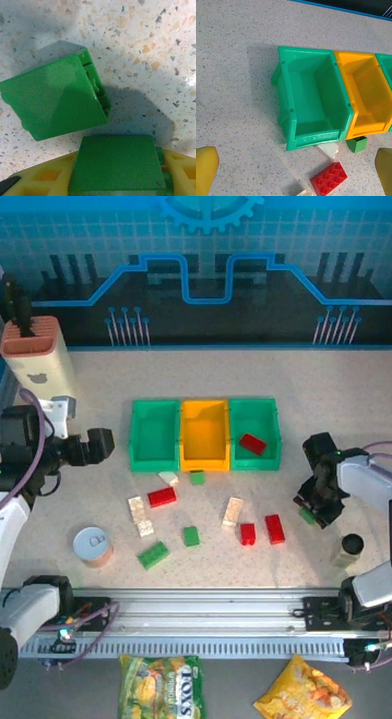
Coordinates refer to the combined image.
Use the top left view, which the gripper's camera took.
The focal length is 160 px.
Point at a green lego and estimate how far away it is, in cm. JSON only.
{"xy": [116, 159], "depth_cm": 7.6}
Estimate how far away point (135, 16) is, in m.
0.064
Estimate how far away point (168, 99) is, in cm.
8.0
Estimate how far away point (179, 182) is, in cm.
6.3
